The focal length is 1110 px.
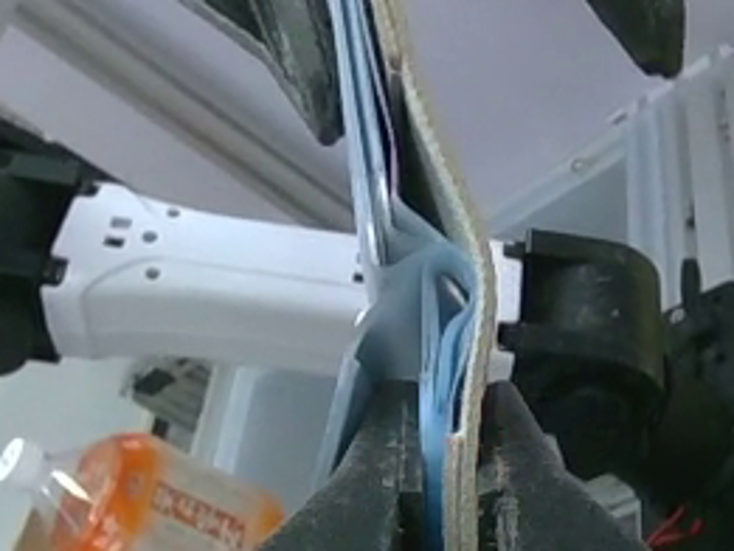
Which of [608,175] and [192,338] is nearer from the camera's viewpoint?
[192,338]

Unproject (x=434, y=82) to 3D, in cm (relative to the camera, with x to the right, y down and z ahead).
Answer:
(4.8, -13.3, 76.6)

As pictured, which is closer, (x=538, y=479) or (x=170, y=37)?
(x=538, y=479)

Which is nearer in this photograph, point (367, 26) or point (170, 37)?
point (367, 26)

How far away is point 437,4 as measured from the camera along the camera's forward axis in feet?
2.345

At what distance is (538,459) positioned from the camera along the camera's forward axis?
109 mm

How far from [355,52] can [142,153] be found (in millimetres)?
692

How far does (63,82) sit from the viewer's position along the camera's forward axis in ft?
2.496

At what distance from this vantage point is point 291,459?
883 mm

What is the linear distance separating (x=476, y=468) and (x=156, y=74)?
0.695m

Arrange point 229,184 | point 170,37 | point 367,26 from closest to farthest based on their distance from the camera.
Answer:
point 367,26
point 170,37
point 229,184

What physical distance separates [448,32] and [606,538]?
2.191ft

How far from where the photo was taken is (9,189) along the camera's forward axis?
1.530ft

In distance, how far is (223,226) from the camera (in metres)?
0.476

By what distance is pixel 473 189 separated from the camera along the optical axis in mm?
837

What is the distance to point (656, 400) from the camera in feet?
1.535

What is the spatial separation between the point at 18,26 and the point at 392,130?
0.659 m

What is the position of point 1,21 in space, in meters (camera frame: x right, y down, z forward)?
(-0.122, -0.086, 0.381)

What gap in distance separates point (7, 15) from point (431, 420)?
309 millimetres

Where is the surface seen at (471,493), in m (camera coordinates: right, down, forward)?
(0.010, 0.020, 0.101)

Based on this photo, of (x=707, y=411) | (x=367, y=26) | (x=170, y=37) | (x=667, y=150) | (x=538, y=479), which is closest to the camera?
(x=538, y=479)

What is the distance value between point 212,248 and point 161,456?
0.324 meters

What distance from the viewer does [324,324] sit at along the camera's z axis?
0.464 meters
